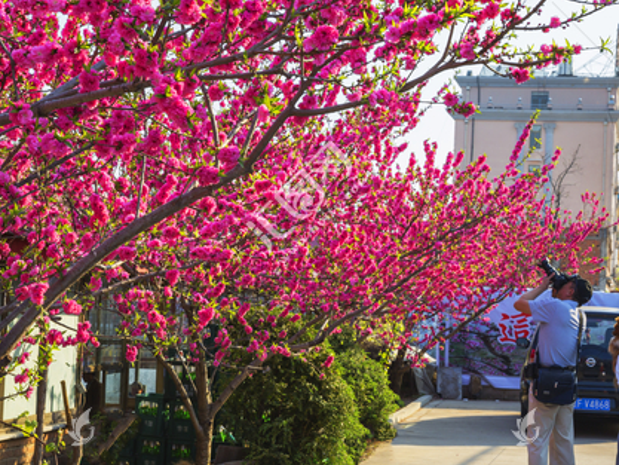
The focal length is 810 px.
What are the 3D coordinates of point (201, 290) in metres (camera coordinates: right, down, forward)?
(-1.01, 0.54, 7.51)

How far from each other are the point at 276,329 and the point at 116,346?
4.38 m

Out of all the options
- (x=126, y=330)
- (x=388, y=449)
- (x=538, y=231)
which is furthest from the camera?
(x=538, y=231)

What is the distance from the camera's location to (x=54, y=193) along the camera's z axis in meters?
5.51

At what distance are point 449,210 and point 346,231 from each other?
3394mm

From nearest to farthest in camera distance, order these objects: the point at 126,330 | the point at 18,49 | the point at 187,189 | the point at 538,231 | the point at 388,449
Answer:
the point at 18,49 < the point at 187,189 < the point at 126,330 < the point at 388,449 < the point at 538,231

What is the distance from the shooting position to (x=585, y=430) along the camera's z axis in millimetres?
14107

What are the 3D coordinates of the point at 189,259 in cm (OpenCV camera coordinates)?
(-104, 23, 699)

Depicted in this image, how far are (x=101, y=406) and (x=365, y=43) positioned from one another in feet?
29.5

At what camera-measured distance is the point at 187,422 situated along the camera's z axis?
8.83 meters

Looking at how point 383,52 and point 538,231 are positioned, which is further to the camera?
point 538,231

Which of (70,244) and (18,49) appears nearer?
(18,49)

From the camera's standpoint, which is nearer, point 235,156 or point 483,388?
point 235,156

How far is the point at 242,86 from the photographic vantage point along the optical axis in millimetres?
7886

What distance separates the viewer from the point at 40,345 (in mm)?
4355

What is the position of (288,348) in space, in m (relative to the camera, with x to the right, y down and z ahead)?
(-0.20, 1.11, 7.76)

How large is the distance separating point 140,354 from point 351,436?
476cm

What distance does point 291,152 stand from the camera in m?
7.94

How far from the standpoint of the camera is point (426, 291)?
1204cm

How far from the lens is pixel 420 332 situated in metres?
19.2

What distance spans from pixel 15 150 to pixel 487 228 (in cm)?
818

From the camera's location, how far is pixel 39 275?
4791mm

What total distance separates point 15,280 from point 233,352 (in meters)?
4.07
